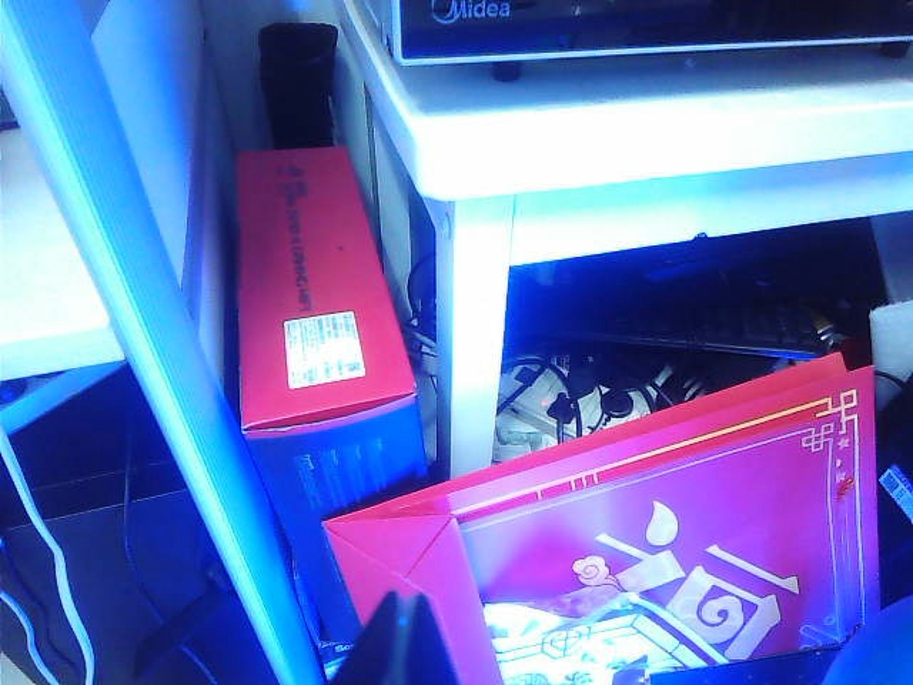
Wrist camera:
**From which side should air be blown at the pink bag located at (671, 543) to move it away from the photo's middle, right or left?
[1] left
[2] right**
[1] left

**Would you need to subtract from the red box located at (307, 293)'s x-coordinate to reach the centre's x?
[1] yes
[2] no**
[2] no

